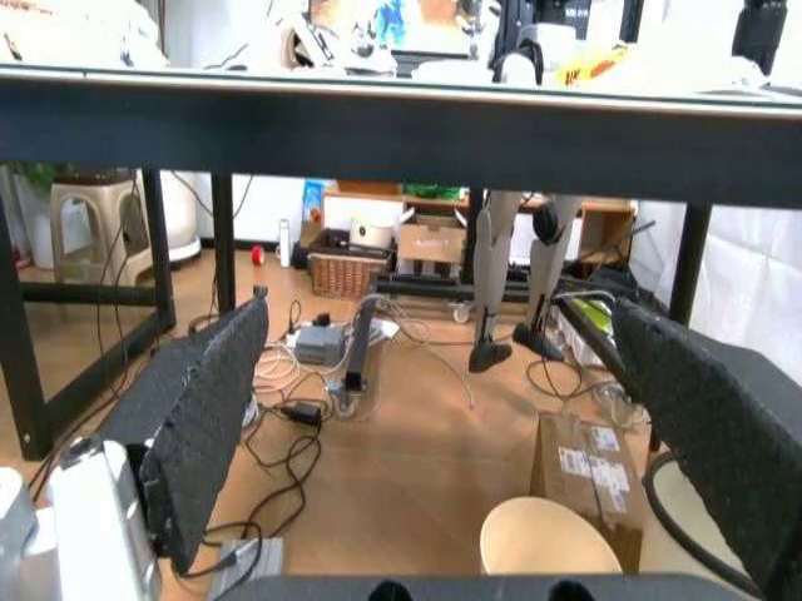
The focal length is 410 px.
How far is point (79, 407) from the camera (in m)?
1.295
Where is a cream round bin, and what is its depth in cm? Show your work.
Location: (533, 535)
Endpoints: (480, 536), (599, 534)
Apparent size = sqrt((599 - 480)**2 + (536 - 534)**2) = 119 px
Physical size ~ 20.9 cm
Depth = focal length * physical size / apparent size = 410 * 20.9 / 119 = 72.0 cm
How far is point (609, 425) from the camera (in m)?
1.411
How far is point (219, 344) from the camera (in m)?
0.085
